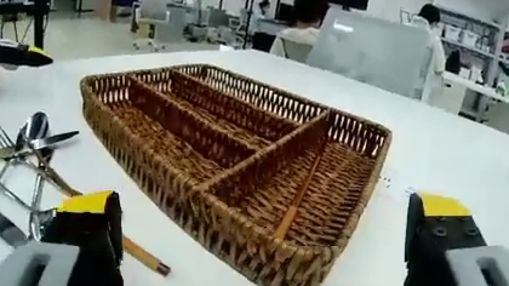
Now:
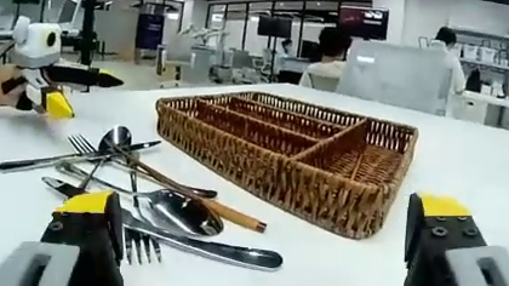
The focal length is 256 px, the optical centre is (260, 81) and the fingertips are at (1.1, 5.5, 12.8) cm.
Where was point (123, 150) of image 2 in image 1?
[33, 147]
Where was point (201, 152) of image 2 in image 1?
[116, 149]
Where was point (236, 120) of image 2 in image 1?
[167, 107]
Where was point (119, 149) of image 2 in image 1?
[31, 145]
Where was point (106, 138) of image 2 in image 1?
[22, 131]
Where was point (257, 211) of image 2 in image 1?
[161, 243]
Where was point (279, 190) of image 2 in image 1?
[191, 219]
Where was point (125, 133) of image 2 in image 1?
[40, 124]
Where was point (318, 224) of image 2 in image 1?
[238, 271]
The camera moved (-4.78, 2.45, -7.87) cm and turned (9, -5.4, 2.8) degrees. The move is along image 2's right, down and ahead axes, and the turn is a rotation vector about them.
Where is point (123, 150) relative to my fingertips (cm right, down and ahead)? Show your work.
Same point in image 1: (33, 147)
Lens distortion: too large to triangulate
Depth ≈ 26.9 cm
Right of the camera ≈ -16.6 cm
Down from the camera ≈ 8.4 cm
From the fingertips = (right, down, depth) - fingertips = (-16.6, 8.4, 26.9) - (1.1, 5.5, 12.8) = (-17.7, 2.9, 14.1) cm
Is that point where the fingertips would close? no
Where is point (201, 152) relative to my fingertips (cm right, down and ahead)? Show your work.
Same point in image 1: (116, 149)
Lens distortion: too large to triangulate
Depth ≈ 29.7 cm
Right of the camera ≈ -7.1 cm
Down from the camera ≈ 8.6 cm
From the fingertips = (right, down, depth) - fingertips = (-7.1, 8.6, 29.7) - (1.1, 5.5, 12.8) = (-8.2, 3.1, 16.9) cm
Is that point where the fingertips would close? no
